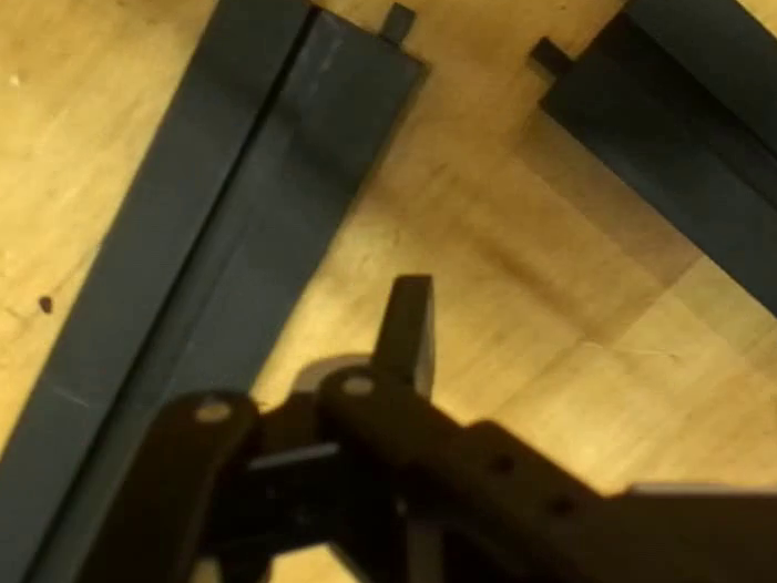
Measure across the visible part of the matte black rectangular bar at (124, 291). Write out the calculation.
Real size: about 2.7 cm
Edges: (88, 274), (162, 309)
Size in pixels = sqrt((162 - 88)^2 + (309 - 274)^2) = 82 px
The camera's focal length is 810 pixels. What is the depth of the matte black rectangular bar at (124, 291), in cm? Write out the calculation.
Distance = focal length * real size / size in pixels = 810 * 2.7 / 82 = 26.7 cm
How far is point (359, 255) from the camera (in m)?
0.276
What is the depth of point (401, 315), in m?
0.137
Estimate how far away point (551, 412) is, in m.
0.287
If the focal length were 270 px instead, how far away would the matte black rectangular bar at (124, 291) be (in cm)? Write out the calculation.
Distance = focal length * real size / size in pixels = 270 * 2.7 / 82 = 8.9 cm
